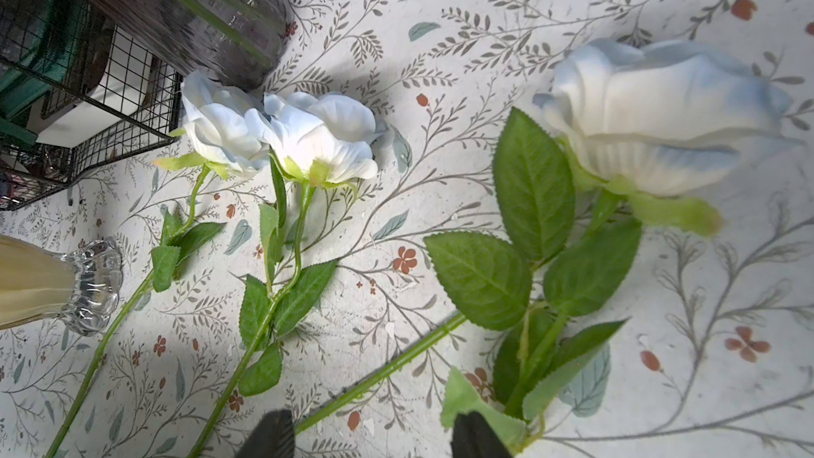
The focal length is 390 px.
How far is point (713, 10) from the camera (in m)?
0.177
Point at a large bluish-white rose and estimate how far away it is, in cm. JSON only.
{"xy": [665, 114], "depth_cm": 13.5}
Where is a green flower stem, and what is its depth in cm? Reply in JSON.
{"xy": [425, 343], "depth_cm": 21.2}
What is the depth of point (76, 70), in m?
0.313
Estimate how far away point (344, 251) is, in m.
0.257
